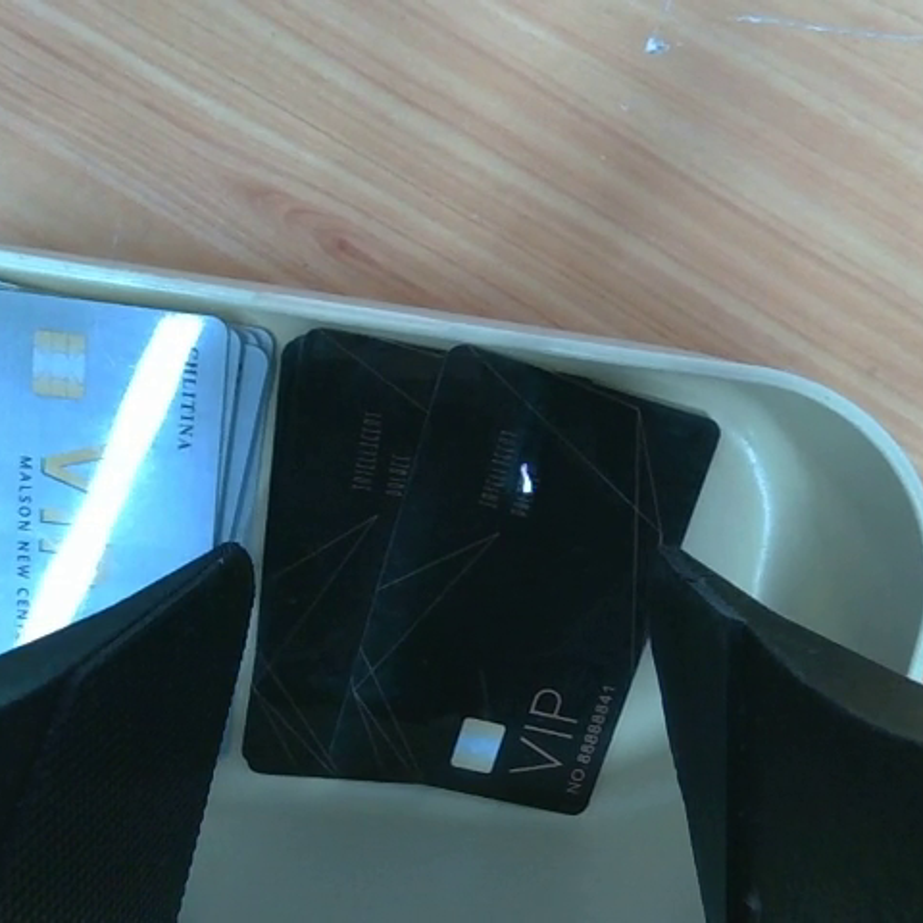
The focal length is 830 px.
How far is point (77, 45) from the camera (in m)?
0.139
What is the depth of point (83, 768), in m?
0.086
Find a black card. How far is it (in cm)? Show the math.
Location: (548, 495)
Opposite edges: (462, 791), (585, 384)
Size in the image = √((585 - 462)² + (791 - 384)²) = 425 px
Actual size ≈ 8.6 cm
Depth = focal length · actual size / size in the image = 830 · 8.6 / 425 = 16.8 cm
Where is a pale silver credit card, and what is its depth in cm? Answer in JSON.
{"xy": [62, 393], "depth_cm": 14.4}
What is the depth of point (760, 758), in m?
0.090
